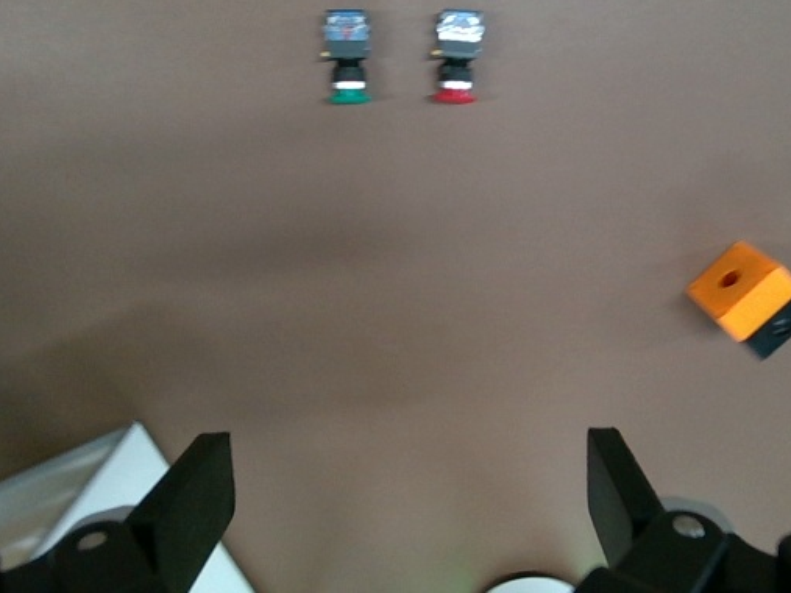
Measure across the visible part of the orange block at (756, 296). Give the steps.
Actual size ≈ 7.6 cm
Edges: (723, 329), (784, 269)
Size in the image = √((784 − 723)² + (329 − 269)²) = 86 px
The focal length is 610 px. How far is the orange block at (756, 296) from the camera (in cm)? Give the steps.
Depth = focal length × actual size / size in the image = 610 × 7.6 / 86 = 53.9 cm
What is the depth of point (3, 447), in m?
0.639
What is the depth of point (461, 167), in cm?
57.5
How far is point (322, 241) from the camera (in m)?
0.591
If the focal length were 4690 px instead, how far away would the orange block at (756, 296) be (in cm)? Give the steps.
Depth = focal length × actual size / size in the image = 4690 × 7.6 / 86 = 414.5 cm
